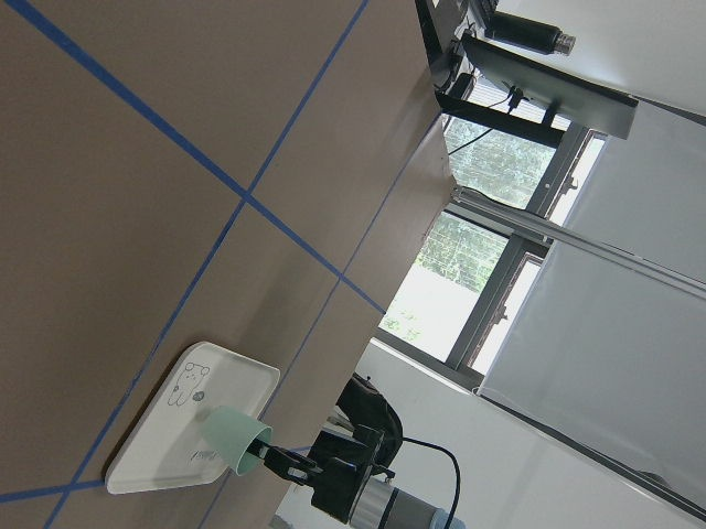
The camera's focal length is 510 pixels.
Prompt: Estimate depth: point (395, 42). Use m. Round it. Digits only.
Response: 0.8

Prompt: How far does the camera sit from point (684, 186) (m)? Round it. Digits only.
Response: 2.4

Prompt: please estimate depth for point (575, 339)
Use m. Round it. Digits only.
Response: 2.4

Prompt: Along the viewing direction, how far away is point (507, 435) (m)? Round it. Digits only.
Response: 2.3

Prompt: Give me the depth of point (383, 229). Use m. Round it. Digits only.
Response: 1.1

Prompt: For this image, determine the depth of point (430, 182). Use m. Round it. Digits only.
Response: 1.2

